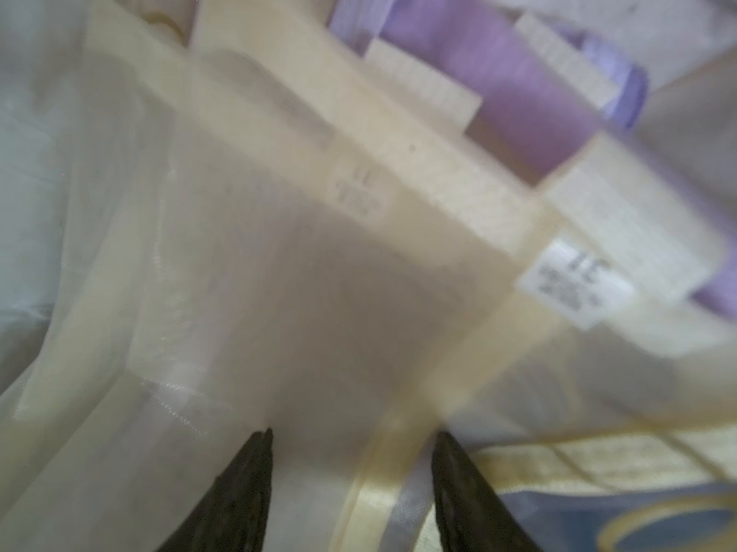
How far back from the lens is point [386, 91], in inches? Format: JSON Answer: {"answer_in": 2.7}
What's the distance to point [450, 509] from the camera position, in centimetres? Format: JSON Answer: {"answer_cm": 8.0}
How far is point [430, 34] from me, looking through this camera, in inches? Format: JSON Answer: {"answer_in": 2.6}
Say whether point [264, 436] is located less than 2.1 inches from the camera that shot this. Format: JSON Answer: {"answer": false}
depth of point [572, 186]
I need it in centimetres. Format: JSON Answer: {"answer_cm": 6.4}
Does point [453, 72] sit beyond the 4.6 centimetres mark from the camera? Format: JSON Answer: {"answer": true}
